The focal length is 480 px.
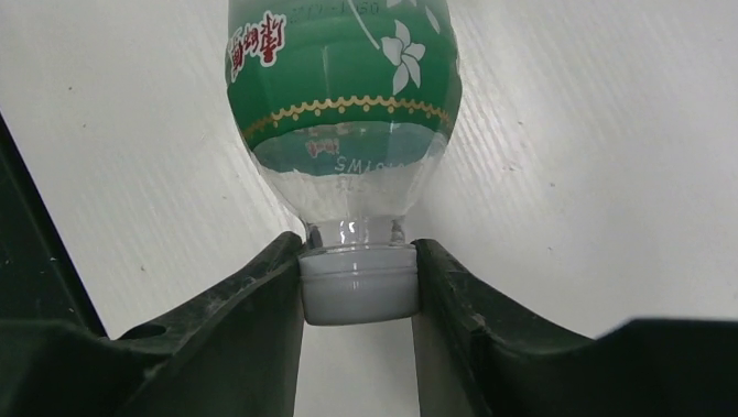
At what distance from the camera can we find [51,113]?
215mm

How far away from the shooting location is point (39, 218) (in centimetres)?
21.9

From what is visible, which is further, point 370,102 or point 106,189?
point 106,189

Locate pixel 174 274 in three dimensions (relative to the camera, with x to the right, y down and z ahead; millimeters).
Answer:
(-87, 30, 214)

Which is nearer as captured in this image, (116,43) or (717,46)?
(717,46)

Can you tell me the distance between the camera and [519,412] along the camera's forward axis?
0.178ft

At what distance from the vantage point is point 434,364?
9.7 centimetres

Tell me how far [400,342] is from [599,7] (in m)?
0.160

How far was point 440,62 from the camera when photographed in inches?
4.33

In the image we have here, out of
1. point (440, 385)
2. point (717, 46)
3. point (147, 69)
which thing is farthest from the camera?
point (147, 69)

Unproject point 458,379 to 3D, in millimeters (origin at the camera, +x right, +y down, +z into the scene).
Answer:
(14, 26, 74)

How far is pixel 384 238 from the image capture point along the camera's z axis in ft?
0.389

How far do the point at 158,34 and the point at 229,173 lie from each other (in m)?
0.070

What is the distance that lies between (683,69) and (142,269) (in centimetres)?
24.4

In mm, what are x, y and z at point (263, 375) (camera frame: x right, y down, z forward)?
(-19, 30, 88)

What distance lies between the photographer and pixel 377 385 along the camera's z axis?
20.7cm

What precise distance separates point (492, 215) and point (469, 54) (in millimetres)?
67

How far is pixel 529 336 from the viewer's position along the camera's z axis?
0.237 feet

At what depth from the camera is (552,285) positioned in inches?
7.73

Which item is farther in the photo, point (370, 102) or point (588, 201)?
point (588, 201)

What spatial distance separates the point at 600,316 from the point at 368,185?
134 mm

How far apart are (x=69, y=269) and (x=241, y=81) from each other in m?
0.164

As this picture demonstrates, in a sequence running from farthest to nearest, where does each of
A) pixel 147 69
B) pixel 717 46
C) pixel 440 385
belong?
pixel 147 69, pixel 717 46, pixel 440 385
